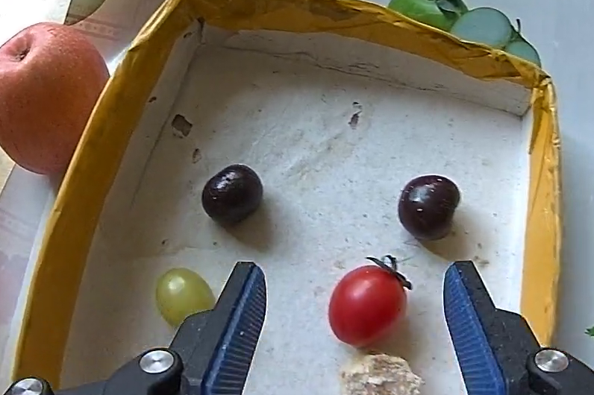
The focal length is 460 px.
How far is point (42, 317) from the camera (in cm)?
14.0
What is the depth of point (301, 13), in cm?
20.9
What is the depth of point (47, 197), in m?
0.205
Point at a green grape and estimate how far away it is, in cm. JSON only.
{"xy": [183, 292], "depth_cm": 16.9}
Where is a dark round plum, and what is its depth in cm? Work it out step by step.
Location: (427, 201)
Edges: (417, 238), (437, 175)
Size in the image = sqrt((437 - 417)**2 + (238 - 175)**2) = 66 px
Real size ~ 2.8 cm
Distance = focal length * real size / size in the image = 460 * 2.8 / 66 = 19.5 cm
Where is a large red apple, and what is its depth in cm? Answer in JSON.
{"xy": [46, 77], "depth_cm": 16.7}
